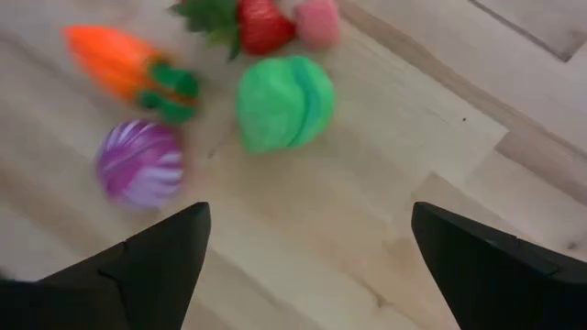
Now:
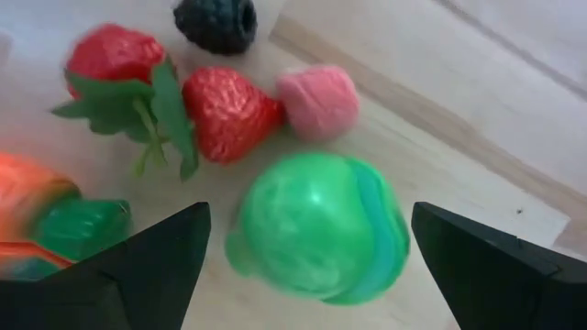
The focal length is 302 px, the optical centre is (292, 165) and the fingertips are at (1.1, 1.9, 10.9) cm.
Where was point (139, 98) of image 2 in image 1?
[216, 10]
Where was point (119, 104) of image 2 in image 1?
[206, 13]
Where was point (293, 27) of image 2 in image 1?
out of view
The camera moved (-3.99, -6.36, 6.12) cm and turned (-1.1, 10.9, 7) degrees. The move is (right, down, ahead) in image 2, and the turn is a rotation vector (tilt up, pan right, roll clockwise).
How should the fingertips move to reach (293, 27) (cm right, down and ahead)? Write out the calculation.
Match in image 1: out of view, so can't triangulate
Depth by eye ≈ 11.9 cm
Right of the camera = (x - centre x) * depth / focal length = (293 - 292) * 11.9 / 302 = 0.0 cm
Down from the camera = (y - centre y) * depth / focal length = (27 - 165) * 11.9 / 302 = -5.4 cm
From the fingertips = (right, down, depth) - fingertips = (0.0, -5.4, 11.9) - (1.1, 1.9, 10.9) = (-1.1, -7.3, 1.0) cm
Between the fingers? no
